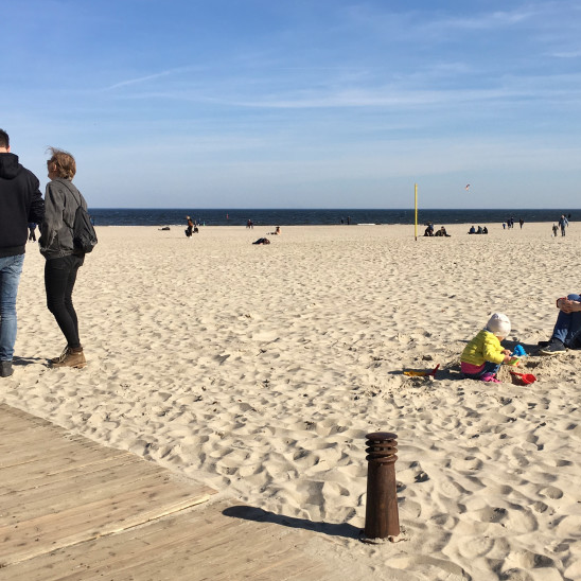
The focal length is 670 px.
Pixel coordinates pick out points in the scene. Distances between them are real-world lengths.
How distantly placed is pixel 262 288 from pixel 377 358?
21.3 ft

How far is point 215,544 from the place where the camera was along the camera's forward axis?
3.29 m

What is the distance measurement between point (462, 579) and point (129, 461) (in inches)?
90.2

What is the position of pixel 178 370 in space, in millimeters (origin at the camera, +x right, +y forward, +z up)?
(-1176, 7066, -841)

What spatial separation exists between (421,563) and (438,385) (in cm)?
326

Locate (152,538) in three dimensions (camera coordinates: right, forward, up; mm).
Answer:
(-688, 3361, -1232)

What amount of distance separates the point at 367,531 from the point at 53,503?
1.75 meters

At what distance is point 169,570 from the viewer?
9.99ft

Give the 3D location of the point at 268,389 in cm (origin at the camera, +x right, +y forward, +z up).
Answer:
(-20, 632, -93)

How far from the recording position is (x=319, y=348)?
7.98 m

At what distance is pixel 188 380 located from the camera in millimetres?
6687

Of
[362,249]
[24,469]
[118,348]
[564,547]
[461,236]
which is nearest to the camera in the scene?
[564,547]

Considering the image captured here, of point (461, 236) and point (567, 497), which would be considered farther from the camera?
point (461, 236)

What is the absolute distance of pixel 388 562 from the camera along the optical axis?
317cm

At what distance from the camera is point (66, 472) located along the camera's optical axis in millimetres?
4206

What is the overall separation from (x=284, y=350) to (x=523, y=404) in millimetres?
3040

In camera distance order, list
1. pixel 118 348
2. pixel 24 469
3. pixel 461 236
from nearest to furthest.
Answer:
pixel 24 469, pixel 118 348, pixel 461 236

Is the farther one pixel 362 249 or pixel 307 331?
pixel 362 249

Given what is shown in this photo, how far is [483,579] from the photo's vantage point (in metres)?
3.07

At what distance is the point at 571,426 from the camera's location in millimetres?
5088

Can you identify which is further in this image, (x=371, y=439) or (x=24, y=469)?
(x=24, y=469)

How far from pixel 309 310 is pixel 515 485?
676 centimetres

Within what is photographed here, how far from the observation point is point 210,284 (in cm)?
1454
